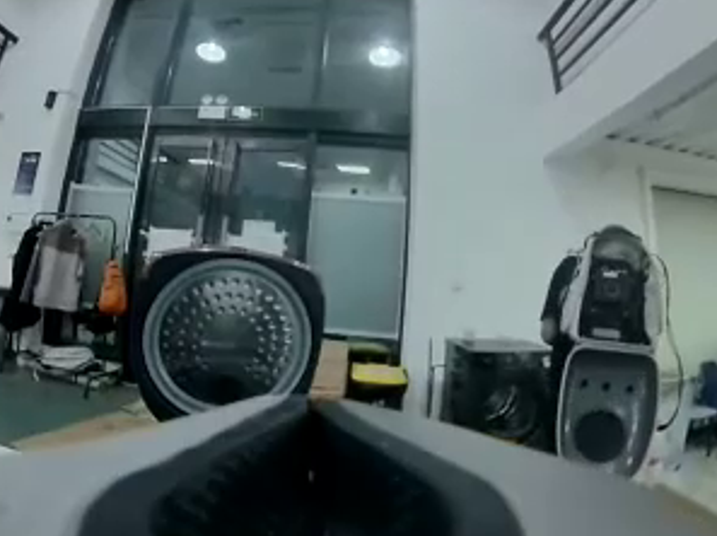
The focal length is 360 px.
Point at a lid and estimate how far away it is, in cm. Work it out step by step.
Location: (228, 334)
Opposite edges: (129, 334), (322, 334)
Size in pixels = 322 - 129 = 193 px
True size ≈ 26.2 cm
Distance = focal length × true size / size in pixels = 360 × 26.2 / 193 = 48.9 cm
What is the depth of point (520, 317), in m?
2.653
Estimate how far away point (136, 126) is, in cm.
340.0
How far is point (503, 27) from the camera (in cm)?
304.6
